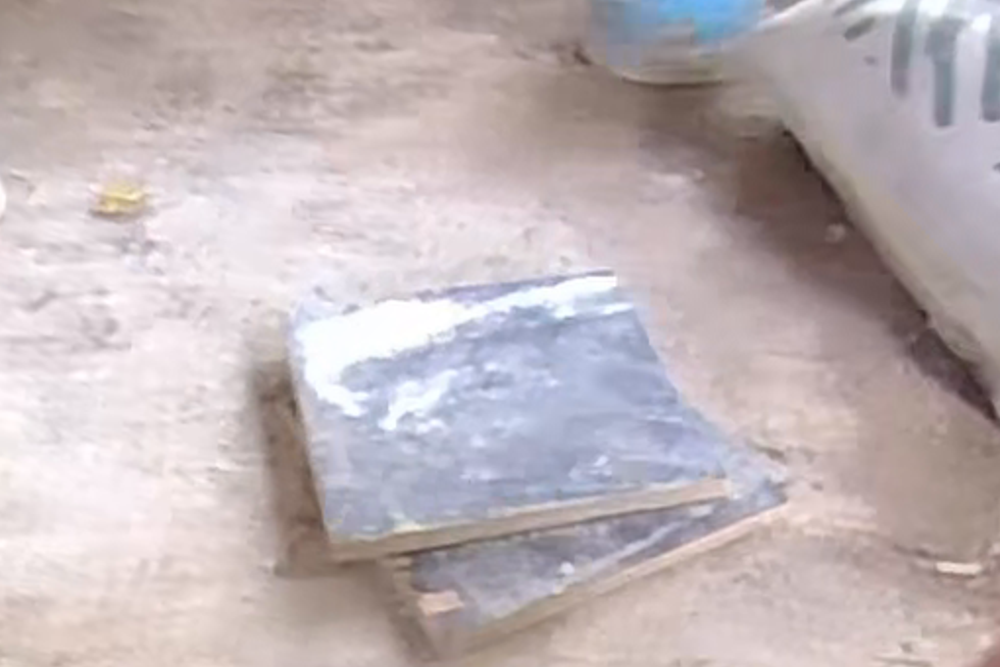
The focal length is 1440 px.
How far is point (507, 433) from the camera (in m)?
0.967
